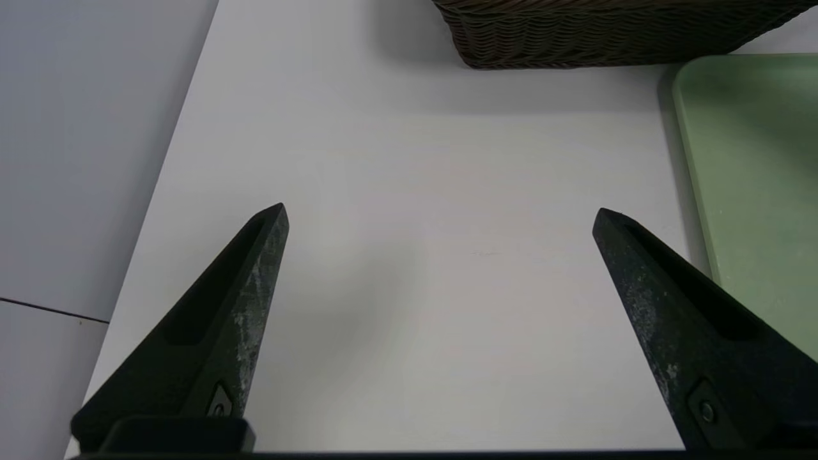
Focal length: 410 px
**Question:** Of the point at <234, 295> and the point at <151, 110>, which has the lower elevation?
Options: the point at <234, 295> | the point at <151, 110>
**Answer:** the point at <151, 110>

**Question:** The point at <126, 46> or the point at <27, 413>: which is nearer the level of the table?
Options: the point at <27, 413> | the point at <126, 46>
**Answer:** the point at <27, 413>

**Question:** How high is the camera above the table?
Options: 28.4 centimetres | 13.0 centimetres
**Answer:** 28.4 centimetres

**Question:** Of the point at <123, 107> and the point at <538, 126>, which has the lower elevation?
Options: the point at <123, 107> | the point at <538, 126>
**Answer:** the point at <538, 126>

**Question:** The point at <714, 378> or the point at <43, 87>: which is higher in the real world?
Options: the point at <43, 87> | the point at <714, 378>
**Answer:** the point at <714, 378>

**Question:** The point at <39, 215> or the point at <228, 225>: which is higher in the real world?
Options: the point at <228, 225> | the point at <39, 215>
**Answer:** the point at <39, 215>

